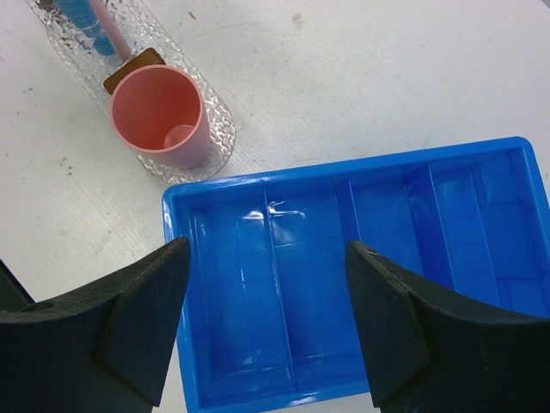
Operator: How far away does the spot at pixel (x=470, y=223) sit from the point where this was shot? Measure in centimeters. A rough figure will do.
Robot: About 39 cm.
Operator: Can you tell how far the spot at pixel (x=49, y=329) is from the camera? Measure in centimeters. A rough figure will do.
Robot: It's 6 cm away.
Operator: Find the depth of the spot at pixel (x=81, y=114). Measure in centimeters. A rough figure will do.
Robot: That's 39 cm.
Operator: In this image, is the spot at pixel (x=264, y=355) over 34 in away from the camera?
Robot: no
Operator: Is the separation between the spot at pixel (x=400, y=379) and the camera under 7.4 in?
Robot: yes
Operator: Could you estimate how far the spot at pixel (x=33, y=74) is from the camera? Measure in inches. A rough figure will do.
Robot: Depth: 16 in.
